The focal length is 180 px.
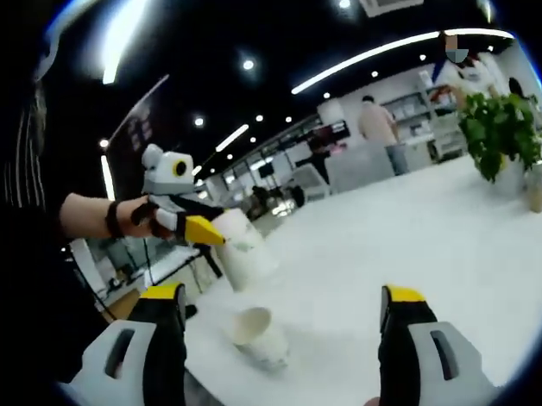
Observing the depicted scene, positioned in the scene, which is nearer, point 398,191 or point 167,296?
point 167,296

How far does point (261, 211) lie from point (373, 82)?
5.025 m

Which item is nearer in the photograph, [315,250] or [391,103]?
[315,250]

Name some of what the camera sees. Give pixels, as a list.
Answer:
- table cup [259,335]

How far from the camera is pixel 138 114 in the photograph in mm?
585

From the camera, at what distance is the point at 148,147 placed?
22.7 cm

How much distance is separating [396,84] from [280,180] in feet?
14.686

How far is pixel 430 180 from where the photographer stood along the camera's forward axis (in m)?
0.597

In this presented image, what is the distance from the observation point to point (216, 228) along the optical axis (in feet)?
0.649

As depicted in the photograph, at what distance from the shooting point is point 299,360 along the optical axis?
0.693 ft

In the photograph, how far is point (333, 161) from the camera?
1.196 meters

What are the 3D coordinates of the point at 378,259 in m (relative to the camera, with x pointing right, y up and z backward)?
(0.257, -0.135, -0.371)

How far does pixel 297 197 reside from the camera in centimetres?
475.7

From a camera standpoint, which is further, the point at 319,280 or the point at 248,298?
the point at 248,298

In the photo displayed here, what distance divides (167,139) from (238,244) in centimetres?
61.5

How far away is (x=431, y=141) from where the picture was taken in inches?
68.18

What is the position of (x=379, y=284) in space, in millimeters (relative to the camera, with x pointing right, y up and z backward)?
(215, -165, -294)

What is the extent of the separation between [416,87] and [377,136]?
322.7cm
